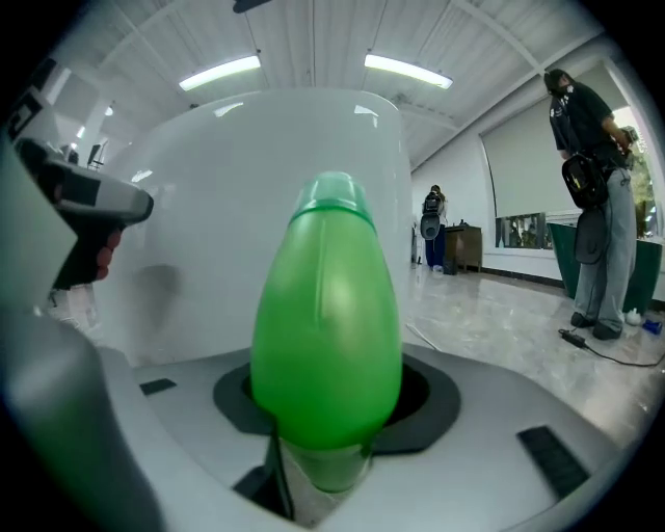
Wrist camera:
### whats closer to the camera the spot at [449, 151] or the bottle at [327, 322]
The bottle at [327, 322].

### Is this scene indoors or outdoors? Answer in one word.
Indoors

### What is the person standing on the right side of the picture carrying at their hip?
They are carrying a black bag.

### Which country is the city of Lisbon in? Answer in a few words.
Portugal

### Tell me: the spot at [442, 235] or the spot at [441, 349], which is nearer the camera?
The spot at [441, 349].

### Which is more close to camera, the spot at [475, 261] or the spot at [457, 341]?
The spot at [457, 341].

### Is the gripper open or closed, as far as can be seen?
The gripper seems to be closed around the item in front of it.

